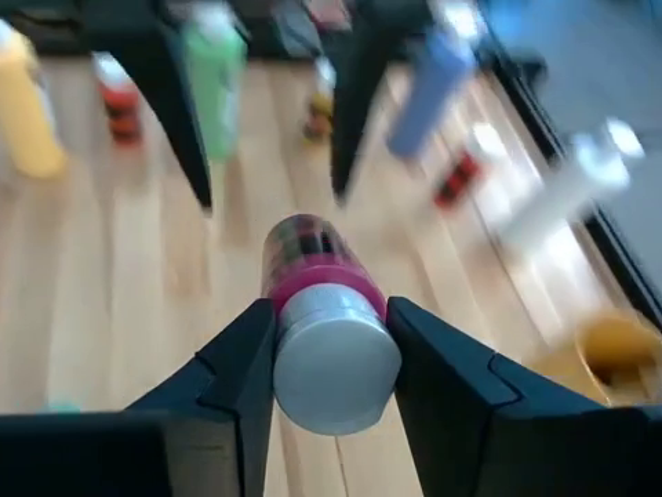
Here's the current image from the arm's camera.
> What's the distance from my viewpoint to the magenta bottle seen at x=322, y=318?
3.5 in
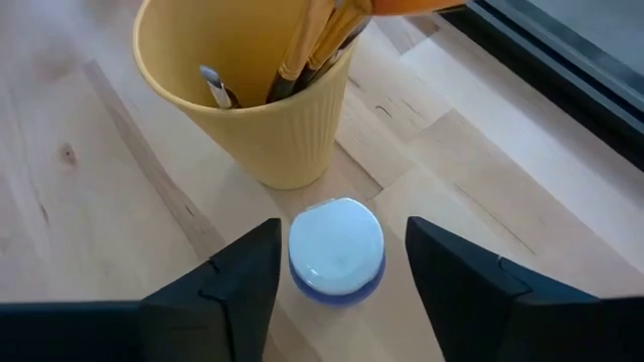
> What's the distance from my viewpoint to the small bottle seen at x=335, y=263?
3.5 in
